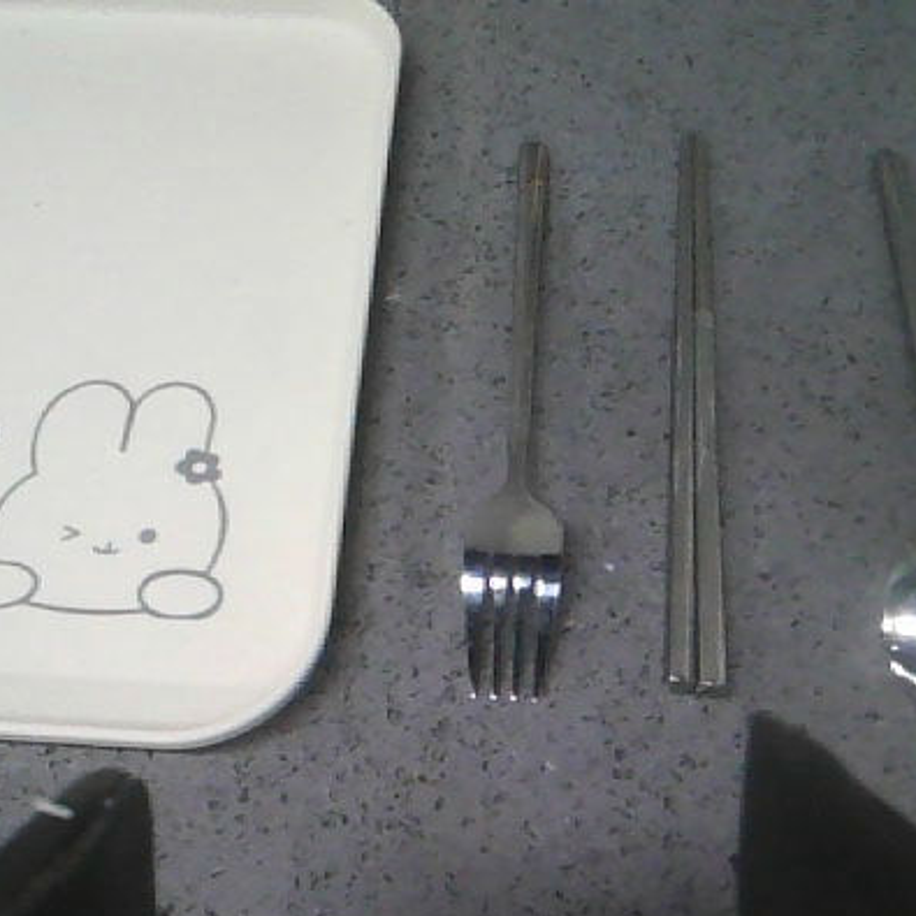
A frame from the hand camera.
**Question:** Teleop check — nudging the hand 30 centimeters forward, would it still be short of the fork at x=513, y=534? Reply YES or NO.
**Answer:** NO.

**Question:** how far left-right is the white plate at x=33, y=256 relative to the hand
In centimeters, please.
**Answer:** Left by 12.2 centimeters.

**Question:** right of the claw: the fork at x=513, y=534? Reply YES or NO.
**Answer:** YES.

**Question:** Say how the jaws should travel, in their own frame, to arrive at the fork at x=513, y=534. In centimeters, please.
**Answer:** Right by 1.6 centimeters, down by 3.0 centimeters, forward by 16.8 centimeters.

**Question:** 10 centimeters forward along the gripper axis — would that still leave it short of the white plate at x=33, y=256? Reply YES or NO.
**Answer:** YES.

